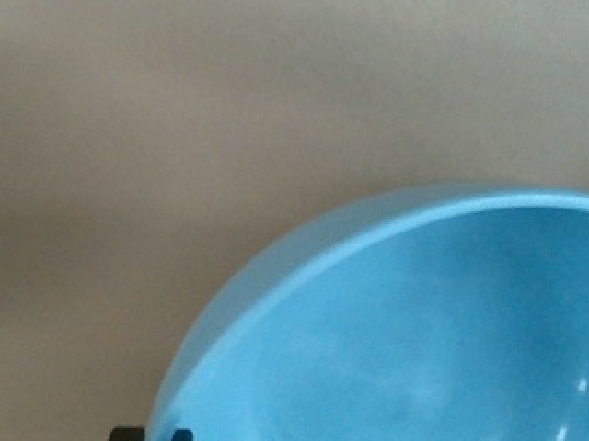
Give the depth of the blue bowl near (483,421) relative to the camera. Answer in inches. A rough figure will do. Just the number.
8
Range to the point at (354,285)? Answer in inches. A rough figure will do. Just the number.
7
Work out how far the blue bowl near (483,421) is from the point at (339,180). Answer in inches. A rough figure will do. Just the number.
8
